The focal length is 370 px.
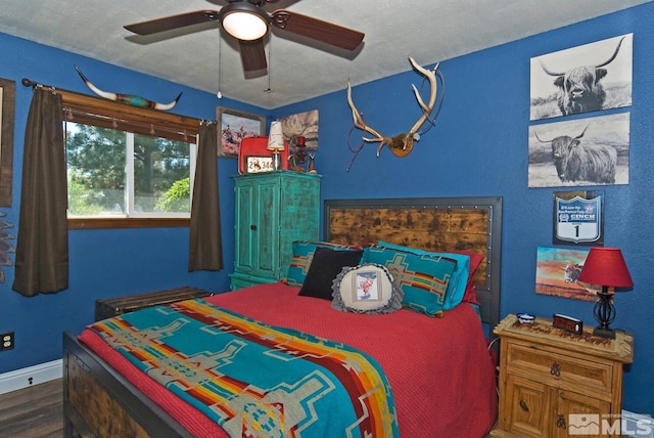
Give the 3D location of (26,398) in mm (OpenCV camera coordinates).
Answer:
(-2126, 1267, 2598)

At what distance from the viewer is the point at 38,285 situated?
2748 millimetres

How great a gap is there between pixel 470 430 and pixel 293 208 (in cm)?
231

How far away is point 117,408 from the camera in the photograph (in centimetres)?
151

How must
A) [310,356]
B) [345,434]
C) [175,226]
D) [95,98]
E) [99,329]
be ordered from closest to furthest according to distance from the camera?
[345,434], [310,356], [99,329], [95,98], [175,226]

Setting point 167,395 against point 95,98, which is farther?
point 95,98

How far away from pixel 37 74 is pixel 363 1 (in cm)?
249

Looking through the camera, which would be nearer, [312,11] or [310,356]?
[310,356]

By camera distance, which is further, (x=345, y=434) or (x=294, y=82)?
(x=294, y=82)

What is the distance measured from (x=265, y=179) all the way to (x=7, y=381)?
98.5 inches

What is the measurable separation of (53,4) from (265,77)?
158 centimetres

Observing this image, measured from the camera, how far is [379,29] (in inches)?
98.0

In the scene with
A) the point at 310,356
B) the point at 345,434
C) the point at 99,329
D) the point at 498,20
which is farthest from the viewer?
the point at 498,20

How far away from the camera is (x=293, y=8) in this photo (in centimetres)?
228

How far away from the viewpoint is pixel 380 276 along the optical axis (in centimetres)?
235

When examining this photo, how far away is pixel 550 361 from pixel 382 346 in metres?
1.02

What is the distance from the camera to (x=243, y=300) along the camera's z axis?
2.55m

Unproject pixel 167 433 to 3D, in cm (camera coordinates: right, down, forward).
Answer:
(-51, 68, 117)

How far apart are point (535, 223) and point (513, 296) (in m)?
0.53

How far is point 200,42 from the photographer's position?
273 centimetres

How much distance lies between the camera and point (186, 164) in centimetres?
376

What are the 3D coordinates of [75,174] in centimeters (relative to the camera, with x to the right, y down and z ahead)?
(-210, -37, 306)

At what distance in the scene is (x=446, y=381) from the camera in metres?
1.85
